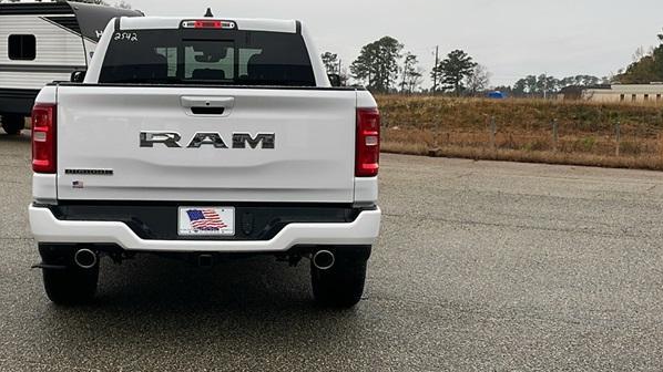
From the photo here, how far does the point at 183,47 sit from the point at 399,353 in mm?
3042

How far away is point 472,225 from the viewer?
9.64 m

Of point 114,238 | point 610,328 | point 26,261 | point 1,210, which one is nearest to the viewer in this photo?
point 114,238

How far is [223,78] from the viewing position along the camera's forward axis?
6669 millimetres

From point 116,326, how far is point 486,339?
2.32 meters

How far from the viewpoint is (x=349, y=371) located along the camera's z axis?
4.50 m

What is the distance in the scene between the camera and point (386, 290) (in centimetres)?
633

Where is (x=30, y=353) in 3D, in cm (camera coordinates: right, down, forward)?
(-171, 96, 451)

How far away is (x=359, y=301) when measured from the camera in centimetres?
594

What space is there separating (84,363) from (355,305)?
2.08 metres

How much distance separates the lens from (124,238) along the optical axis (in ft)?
15.3

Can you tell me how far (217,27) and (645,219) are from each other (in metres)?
6.73

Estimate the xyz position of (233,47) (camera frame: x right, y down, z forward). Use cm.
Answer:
(-79, -112, 652)

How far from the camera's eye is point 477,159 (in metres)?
19.8

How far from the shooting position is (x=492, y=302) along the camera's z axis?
612 cm

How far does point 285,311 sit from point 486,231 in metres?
4.13

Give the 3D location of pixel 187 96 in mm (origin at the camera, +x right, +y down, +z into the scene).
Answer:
(-829, -516, 4672)

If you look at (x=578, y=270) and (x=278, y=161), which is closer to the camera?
(x=278, y=161)

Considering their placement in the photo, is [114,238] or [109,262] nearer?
[114,238]

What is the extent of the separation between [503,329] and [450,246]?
2815 millimetres

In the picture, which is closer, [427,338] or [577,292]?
[427,338]

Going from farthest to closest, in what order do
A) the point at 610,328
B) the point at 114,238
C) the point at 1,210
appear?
the point at 1,210 > the point at 610,328 > the point at 114,238

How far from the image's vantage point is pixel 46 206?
467 centimetres
